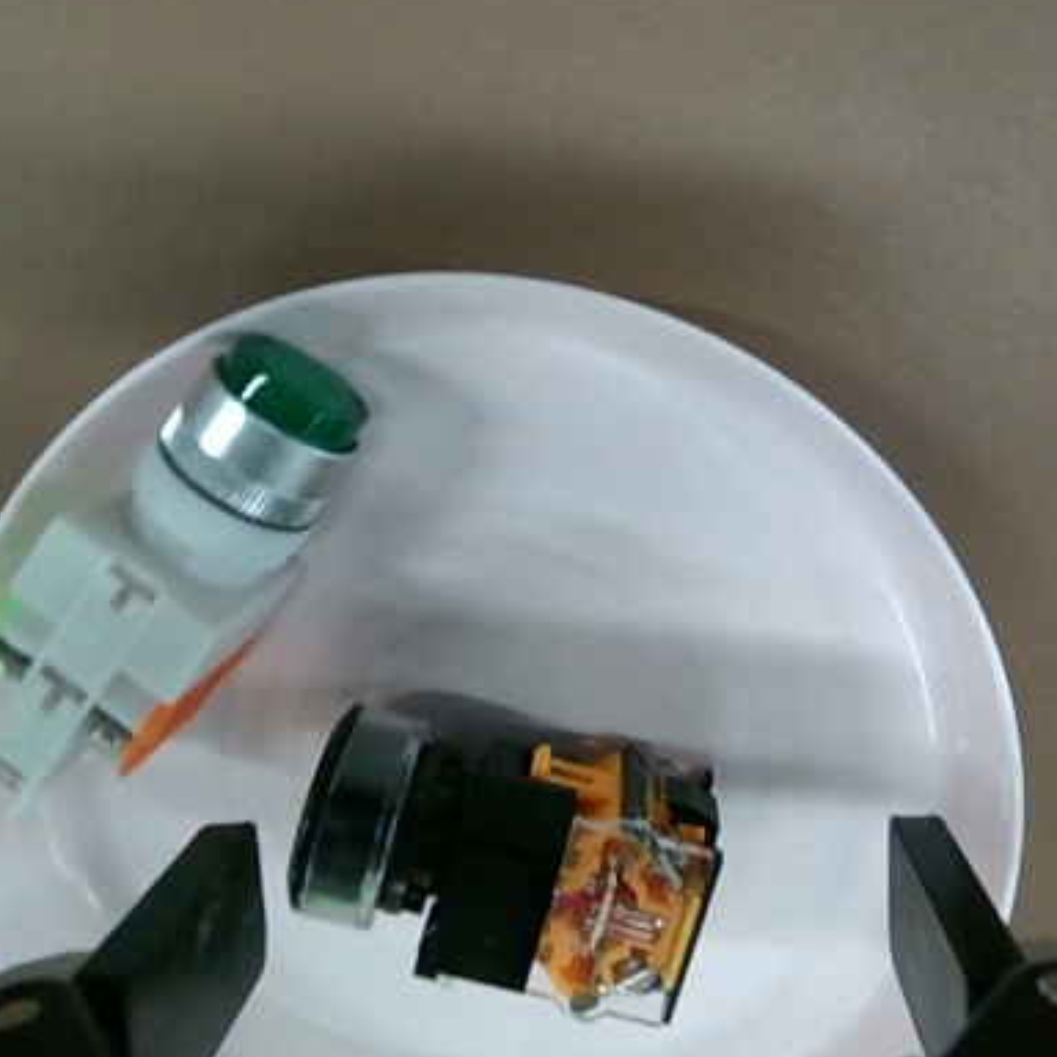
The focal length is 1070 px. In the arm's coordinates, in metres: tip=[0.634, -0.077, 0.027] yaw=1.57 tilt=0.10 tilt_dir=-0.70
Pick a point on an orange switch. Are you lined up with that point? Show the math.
Orange switch: at (499, 865)
Going straight down, the gripper lands at: (582, 800)
Error right in the picture ≈ -0.012 m
Error up in the picture ≈ -0.007 m
Picture right, in the arm's axes = (cos(yaw), sin(yaw)) = (cos(1.57), sin(1.57)) = (0.001, 1.000)
Picture up, in the arm's axes = (-sin(yaw), cos(yaw)) = (-1.000, 0.001)
Move = error right × picture right + error up × picture up = -0.012 × (0.001, 1.000) + (-0.007) × (-1.000, 0.001) = (0.007, -0.012) m
Goal = tip + move = (0.634, -0.077) + (0.007, -0.012) = (0.641, -0.089) m
Length of the move = √(0.007² + (-0.012)²) = 0.014 m
Lined up (within 0.02 m)? 0.014 < 0.02, so yes
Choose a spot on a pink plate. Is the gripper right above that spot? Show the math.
Pink plate: at (862, 584)
Going straight down, the gripper lands at: (582, 800)
Error right in the picture ≈ 0.048 m
Error up in the picture ≈ 0.032 m
Picture right, in the arm's axes = (cos(yaw), sin(yaw)) = (cos(1.57), sin(1.57)) = (0.001, 1.000)
Picture up, in the arm's axes = (-sin(yaw), cos(yaw)) = (-1.000, 0.001)
Move = error right × picture right + error up × picture up = 0.048 × (0.001, 1.000) + 0.032 × (-1.000, 0.001) = (-0.032, 0.048) m
Goal = tip + move = (0.634, -0.077) + (-0.032, 0.048) = (0.602, -0.029) m
Length of the move = √((-0.032)² + 0.048²) = 0.058 m
Lined up (within 0.02 m)? 0.058 ≥ 0.02, so no
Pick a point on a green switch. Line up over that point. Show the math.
Green switch: at (172, 584)
Going straight down, the gripper lands at: (582, 800)
Error right in the picture ≈ -0.058 m
Error up in the picture ≈ 0.042 m
Picture right, in the arm's axes = (cos(yaw), sin(yaw)) = (cos(1.57), sin(1.57)) = (0.001, 1.000)
Picture up, in the arm's axes = (-sin(yaw), cos(yaw)) = (-1.000, 0.001)
Move = error right × picture right + error up × picture up = -0.058 × (0.001, 1.000) + 0.042 × (-1.000, 0.001) = (-0.042, -0.058) m
Goal = tip + move = (0.634, -0.077) + (-0.042, -0.058) = (0.592, -0.135) m
Length of the move = √((-0.042)² + (-0.058)²) = 0.072 m
Lined up before moving (within 0.02 m)? 0.072 ≥ 0.02, so no
